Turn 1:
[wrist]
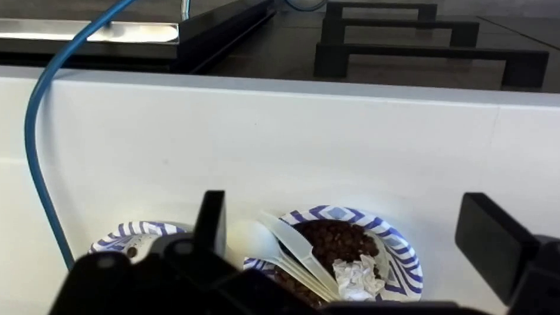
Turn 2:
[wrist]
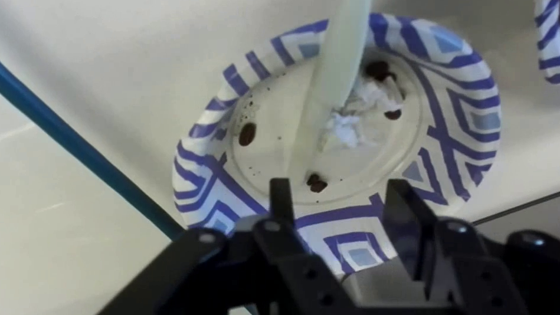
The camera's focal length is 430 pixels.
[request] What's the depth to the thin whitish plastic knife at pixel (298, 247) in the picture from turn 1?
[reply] Seen from the camera, the thin whitish plastic knife at pixel (298, 247) in the picture from turn 1 lies at a depth of 14.0 in.
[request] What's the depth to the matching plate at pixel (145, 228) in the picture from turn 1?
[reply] The distance from the camera to the matching plate at pixel (145, 228) in the picture from turn 1 comes out to 14.3 in.
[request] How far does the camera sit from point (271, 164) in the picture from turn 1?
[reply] Point (271, 164) in the picture from turn 1 has a depth from the camera of 14.4 in.
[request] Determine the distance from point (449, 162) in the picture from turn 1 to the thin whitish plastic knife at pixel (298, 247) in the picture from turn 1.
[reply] The estimated distance from the thin whitish plastic knife at pixel (298, 247) in the picture from turn 1 to point (449, 162) in the picture from turn 1 is 5.4 in.
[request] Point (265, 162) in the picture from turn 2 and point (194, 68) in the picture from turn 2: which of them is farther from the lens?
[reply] Between point (194, 68) in the picture from turn 2 and point (265, 162) in the picture from turn 2, the one that lies farther from the camera is point (265, 162) in the picture from turn 2.
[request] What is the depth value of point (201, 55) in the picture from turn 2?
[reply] From where the picture was taken, point (201, 55) in the picture from turn 2 is about 7.2 in away.
